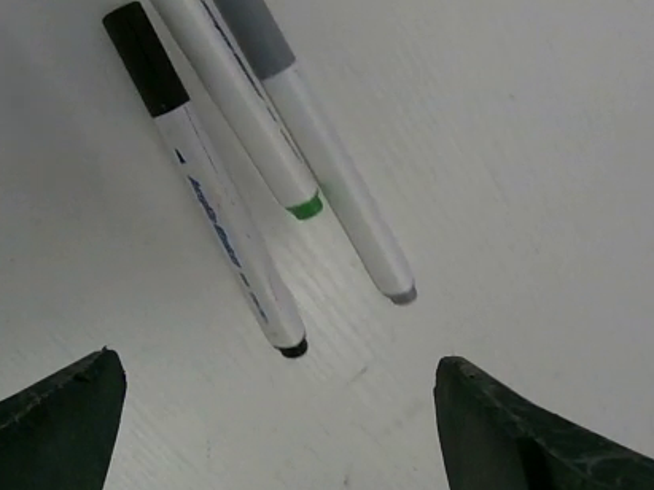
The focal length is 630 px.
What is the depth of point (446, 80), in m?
0.21
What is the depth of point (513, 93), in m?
0.22
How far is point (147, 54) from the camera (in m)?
0.18
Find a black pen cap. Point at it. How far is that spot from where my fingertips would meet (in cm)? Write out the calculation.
Where the fingertips would meet: pixel (275, 369), depth ≈ 14.9 cm
Black pen cap: pixel (128, 26), depth ≈ 17.4 cm
Ahead = object depth - fingertip depth = 17.4 - 14.9 = 2.5 cm
Right of the fingertips ≈ -4.2 cm
Down from the fingertips ≈ -9.3 cm
Straight-line distance = √(ahead² + right² + down²) = √(2.5² + (-4.2)² + (-9.3)²) = 10.5 cm
